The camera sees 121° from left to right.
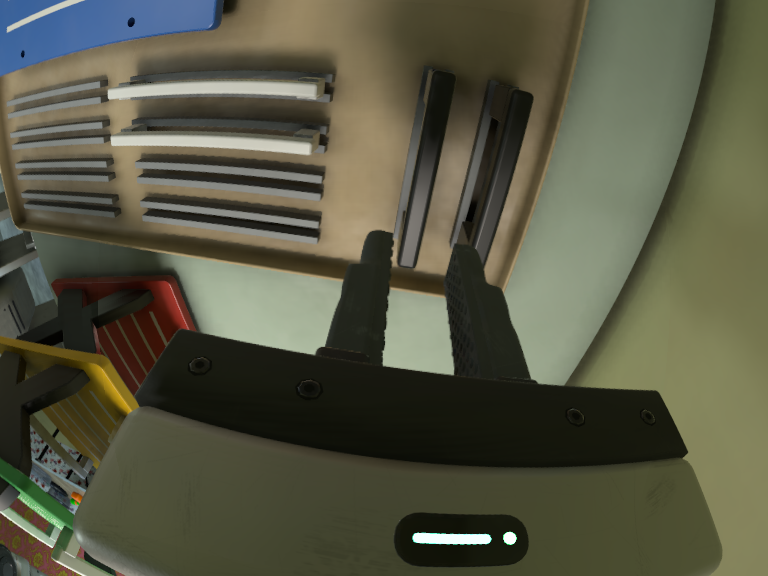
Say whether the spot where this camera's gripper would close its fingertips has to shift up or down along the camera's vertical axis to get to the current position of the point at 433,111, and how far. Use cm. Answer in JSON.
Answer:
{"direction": "up", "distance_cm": 7.2}

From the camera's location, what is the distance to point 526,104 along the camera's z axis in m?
0.153

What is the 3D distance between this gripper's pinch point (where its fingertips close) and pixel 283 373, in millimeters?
100

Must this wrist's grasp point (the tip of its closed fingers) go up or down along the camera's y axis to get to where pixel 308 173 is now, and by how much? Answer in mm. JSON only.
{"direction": "up", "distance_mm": 62}

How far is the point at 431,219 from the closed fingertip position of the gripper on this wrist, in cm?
10.4

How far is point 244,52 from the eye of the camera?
0.187 meters

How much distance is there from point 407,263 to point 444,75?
105 mm

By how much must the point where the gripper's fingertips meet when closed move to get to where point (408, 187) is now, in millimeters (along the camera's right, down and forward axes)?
(1, -51, 74)

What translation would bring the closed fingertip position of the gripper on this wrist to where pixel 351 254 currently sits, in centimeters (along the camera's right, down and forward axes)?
(-3.9, -1.2, 11.6)

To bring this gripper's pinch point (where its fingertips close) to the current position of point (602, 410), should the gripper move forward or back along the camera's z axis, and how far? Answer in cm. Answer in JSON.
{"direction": "back", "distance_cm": 8.9}

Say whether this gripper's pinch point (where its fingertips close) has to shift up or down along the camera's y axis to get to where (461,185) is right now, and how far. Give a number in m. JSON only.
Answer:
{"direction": "up", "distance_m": 0.056}

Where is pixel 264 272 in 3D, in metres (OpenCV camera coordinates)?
(-0.098, -0.013, 0.287)

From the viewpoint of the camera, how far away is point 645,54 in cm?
16.6

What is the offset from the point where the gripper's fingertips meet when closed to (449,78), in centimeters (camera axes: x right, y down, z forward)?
(1.6, -8.6, -0.1)

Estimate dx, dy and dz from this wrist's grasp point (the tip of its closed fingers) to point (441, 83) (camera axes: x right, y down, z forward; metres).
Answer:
(0.012, -0.084, 0.000)

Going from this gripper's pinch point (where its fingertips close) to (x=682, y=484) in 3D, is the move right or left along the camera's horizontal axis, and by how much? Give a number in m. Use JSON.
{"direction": "right", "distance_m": 0.043}

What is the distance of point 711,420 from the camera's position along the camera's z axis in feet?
0.510

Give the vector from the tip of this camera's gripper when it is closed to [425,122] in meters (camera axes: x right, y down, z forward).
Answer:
(0.005, -0.068, 0.013)
